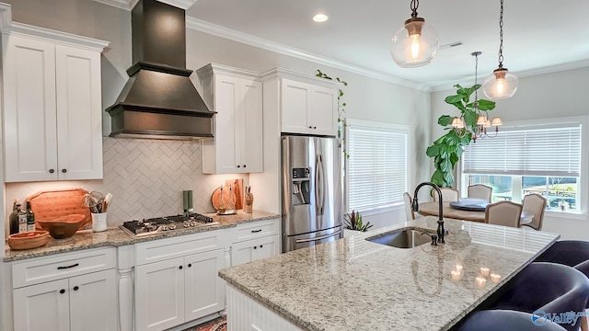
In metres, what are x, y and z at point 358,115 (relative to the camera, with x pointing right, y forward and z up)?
(1.04, 5.21, 0.82)

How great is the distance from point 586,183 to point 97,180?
21.2 ft

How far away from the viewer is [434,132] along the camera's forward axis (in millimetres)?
6617

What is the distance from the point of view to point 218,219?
3.27 metres

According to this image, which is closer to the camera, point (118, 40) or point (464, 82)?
point (118, 40)

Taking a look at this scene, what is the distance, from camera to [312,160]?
3604 millimetres

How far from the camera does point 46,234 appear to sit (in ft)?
7.50

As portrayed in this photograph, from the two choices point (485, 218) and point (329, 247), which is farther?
point (485, 218)

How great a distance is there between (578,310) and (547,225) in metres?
4.85

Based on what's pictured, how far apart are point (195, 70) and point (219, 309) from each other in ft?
7.95

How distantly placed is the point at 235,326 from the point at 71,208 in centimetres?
195

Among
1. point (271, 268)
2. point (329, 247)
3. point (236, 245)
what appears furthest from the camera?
point (236, 245)

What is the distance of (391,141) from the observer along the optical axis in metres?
5.87

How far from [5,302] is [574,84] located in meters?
7.16

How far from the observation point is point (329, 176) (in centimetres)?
375

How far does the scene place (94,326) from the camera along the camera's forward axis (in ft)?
7.78

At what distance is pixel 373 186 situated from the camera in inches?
217

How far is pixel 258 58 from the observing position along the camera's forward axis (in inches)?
156

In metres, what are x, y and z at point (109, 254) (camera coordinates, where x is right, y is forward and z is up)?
(-1.40, 2.42, -0.67)

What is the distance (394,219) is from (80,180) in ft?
16.2

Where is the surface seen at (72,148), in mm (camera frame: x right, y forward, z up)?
(-1730, 2494, 133)

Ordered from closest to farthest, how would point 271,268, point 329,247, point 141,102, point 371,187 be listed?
point 271,268
point 329,247
point 141,102
point 371,187

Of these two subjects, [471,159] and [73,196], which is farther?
[471,159]
